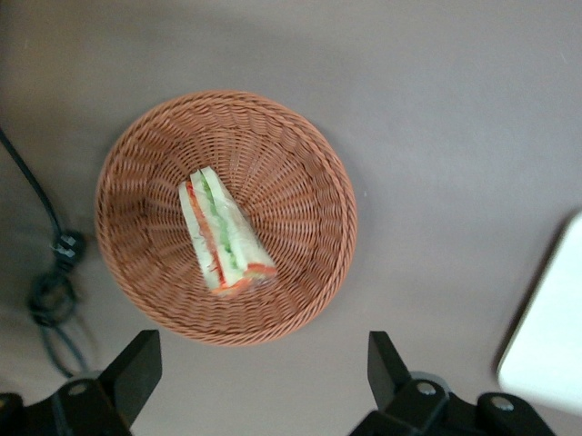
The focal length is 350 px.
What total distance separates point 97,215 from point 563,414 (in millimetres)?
671

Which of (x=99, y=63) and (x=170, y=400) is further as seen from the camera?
(x=170, y=400)

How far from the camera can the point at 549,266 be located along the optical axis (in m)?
0.442

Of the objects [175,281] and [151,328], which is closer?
[175,281]

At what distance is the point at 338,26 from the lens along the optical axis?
0.388m

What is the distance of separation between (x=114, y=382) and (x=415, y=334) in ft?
1.438

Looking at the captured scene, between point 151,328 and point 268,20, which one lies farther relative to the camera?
point 151,328

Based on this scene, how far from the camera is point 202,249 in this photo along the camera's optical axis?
34.8cm

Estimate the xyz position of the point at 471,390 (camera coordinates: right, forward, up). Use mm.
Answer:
(251, 494, -237)

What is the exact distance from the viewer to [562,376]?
479 millimetres

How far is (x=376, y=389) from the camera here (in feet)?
0.434

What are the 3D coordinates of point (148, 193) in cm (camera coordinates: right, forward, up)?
(-17.6, 42.8, 3.6)

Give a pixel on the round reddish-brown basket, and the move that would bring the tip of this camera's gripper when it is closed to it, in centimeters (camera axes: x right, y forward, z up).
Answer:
(301,163), offset (2.2, 24.9, 12.2)

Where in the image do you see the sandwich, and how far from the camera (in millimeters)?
(224, 234), 350 millimeters

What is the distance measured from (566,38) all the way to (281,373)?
1.749 feet

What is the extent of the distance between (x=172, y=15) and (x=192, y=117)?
119 mm

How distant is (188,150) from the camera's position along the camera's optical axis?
1.354ft

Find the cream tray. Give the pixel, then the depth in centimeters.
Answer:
(550,346), 46.9 centimeters

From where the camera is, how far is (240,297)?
45.6cm

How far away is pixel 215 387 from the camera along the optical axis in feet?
1.660
